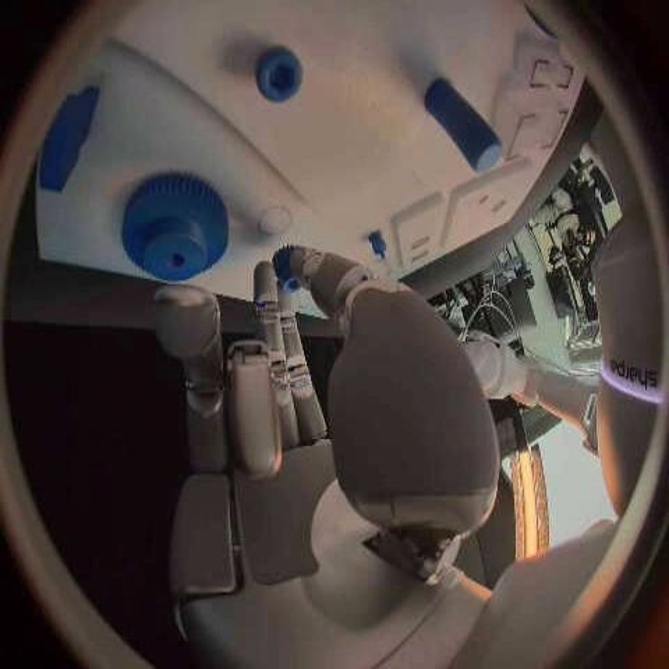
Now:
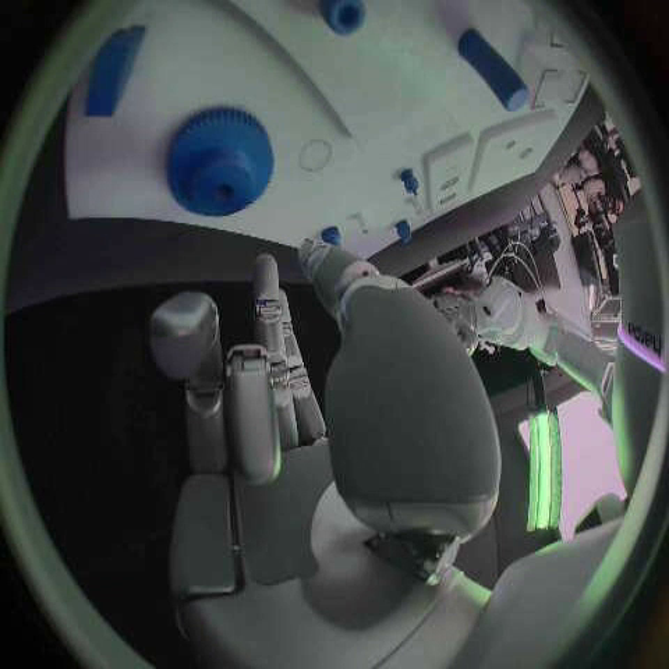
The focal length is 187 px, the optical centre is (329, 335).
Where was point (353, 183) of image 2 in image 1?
[317, 246]
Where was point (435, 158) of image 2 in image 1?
[404, 219]
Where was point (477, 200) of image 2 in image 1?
[450, 254]
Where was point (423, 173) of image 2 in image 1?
[391, 235]
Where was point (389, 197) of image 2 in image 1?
[357, 258]
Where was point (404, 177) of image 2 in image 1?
[372, 239]
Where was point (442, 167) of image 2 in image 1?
[412, 228]
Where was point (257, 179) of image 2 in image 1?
[209, 248]
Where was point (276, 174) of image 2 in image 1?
[236, 238]
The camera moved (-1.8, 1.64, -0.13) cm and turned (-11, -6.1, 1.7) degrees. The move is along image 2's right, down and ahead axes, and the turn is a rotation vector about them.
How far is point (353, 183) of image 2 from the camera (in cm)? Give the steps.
Match in image 1: (317, 246)
Lens distortion: too large to triangulate
Estimated depth ≈ 14.6 cm
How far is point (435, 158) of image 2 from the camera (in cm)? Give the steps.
Match in image 1: (404, 219)
Lens distortion: too large to triangulate
Estimated depth ≈ 12.7 cm
